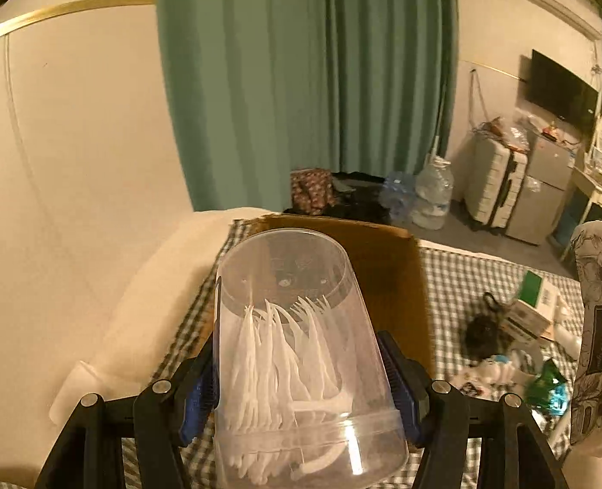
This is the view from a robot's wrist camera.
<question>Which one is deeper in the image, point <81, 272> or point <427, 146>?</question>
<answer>Point <427, 146>, by depth.</answer>
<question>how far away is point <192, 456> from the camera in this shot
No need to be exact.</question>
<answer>It's 24 centimetres away.</answer>
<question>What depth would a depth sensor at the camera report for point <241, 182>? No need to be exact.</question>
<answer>I'd say 93 centimetres.</answer>
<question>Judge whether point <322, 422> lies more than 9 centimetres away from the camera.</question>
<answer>no</answer>
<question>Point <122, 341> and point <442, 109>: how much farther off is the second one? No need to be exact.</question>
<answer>Close to 119 centimetres.</answer>
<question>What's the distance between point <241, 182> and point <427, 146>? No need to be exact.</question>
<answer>Best guess: 153 centimetres.</answer>
